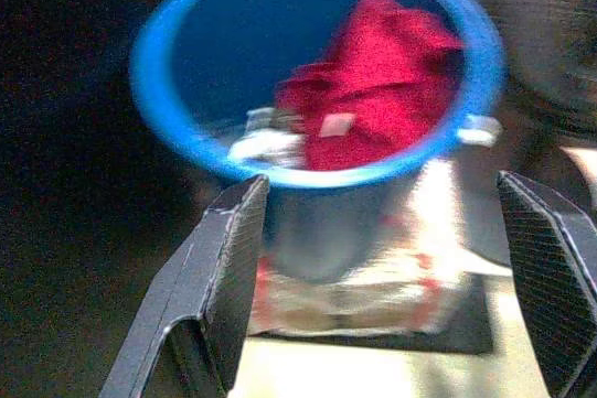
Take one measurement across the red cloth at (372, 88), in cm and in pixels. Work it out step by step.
True span ≈ 20.2 cm
Opposite edges: (306, 161), (437, 19)
Apparent span = sqrt((437 - 306)^2 + (161 - 19)^2) = 193 px
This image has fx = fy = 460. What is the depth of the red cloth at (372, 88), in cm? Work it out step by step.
Distance = focal length * true span / apparent span = 460 * 20.2 / 193 = 48.1 cm
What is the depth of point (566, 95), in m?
0.592
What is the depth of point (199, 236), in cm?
8.4
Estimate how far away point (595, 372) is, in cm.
6.9
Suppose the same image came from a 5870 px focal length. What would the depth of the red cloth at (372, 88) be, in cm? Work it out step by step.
Distance = focal length * true span / apparent span = 5870 * 20.2 / 193 = 614.4 cm
